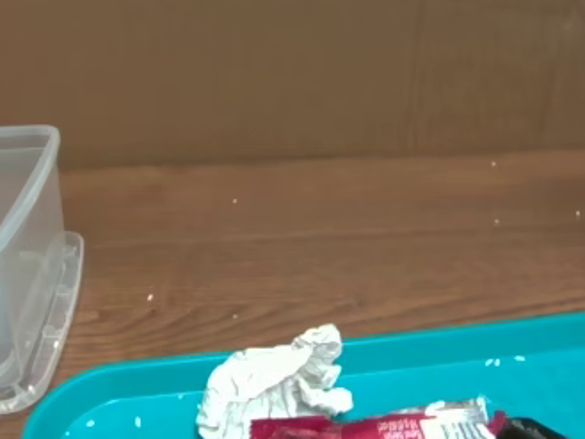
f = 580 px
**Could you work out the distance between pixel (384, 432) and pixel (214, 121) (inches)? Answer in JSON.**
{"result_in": 15.4}

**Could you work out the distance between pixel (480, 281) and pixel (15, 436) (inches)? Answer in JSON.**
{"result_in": 12.9}

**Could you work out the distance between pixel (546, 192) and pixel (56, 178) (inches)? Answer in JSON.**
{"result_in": 17.2}

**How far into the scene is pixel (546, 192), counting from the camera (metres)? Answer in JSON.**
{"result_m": 0.567}

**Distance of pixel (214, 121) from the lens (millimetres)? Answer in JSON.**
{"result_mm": 596}

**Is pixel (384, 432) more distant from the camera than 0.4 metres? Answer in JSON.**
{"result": false}

